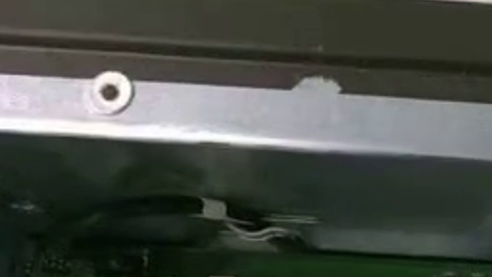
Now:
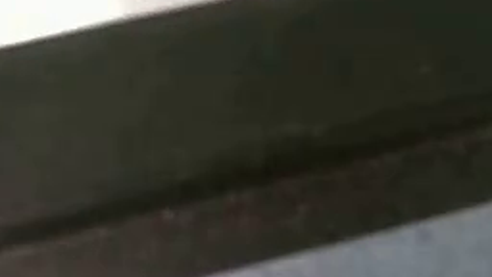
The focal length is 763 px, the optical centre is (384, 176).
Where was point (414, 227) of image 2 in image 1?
out of view
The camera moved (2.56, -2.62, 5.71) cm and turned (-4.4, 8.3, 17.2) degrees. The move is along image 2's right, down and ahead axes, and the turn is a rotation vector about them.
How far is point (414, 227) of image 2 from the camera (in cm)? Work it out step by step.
Match in image 1: out of view, so can't triangulate
Estimated depth: about 3.5 cm
